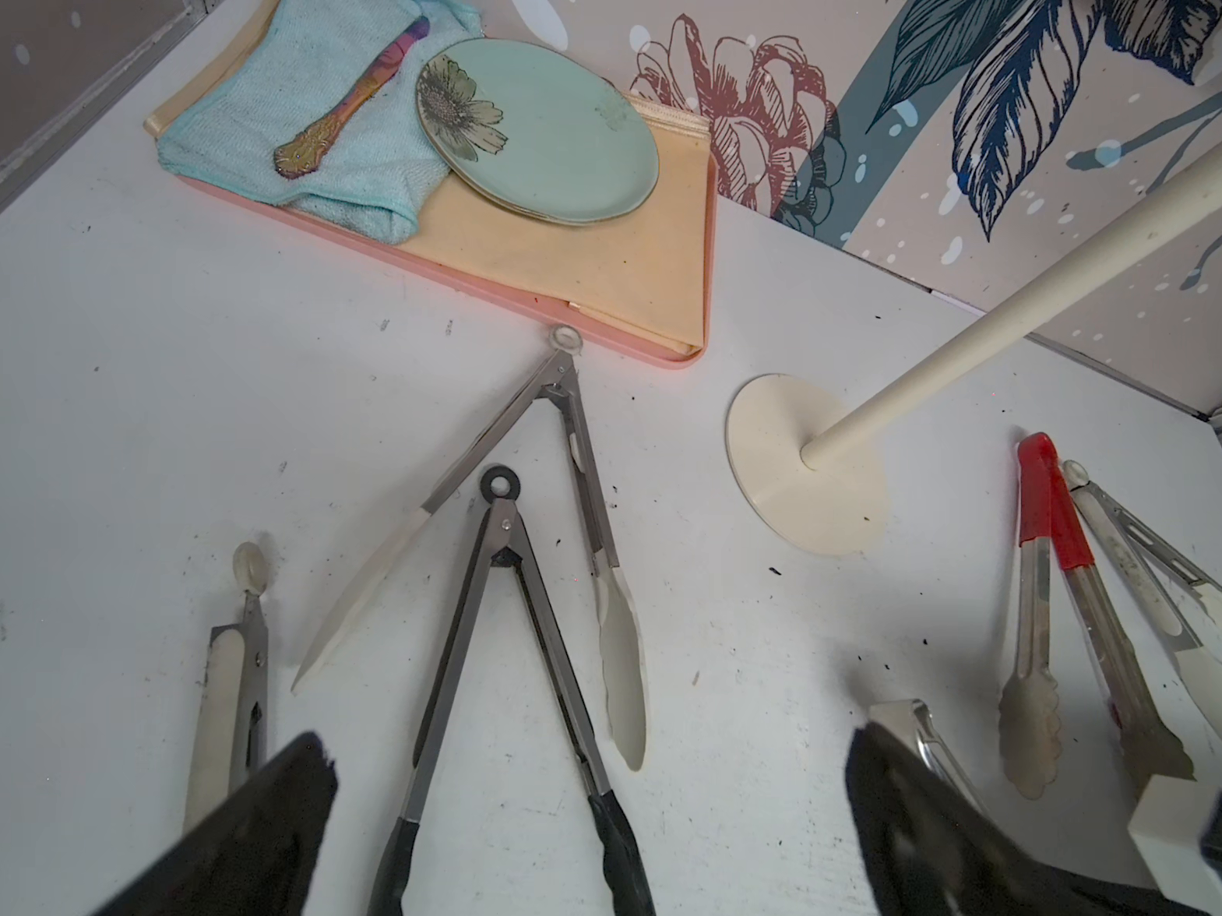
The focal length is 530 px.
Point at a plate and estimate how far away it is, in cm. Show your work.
Pixel: (534, 131)
Opposite edges: (424, 67), (646, 196)
Size in pixels = √((646 − 424)² + (196 − 67)²) = 257 px
Actual size ≈ 19.6 cm
Depth = focal length × actual size / size in pixels = 530 × 19.6 / 257 = 40.4 cm
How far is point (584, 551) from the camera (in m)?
0.312
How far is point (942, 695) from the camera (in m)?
0.350
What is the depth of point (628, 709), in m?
0.265
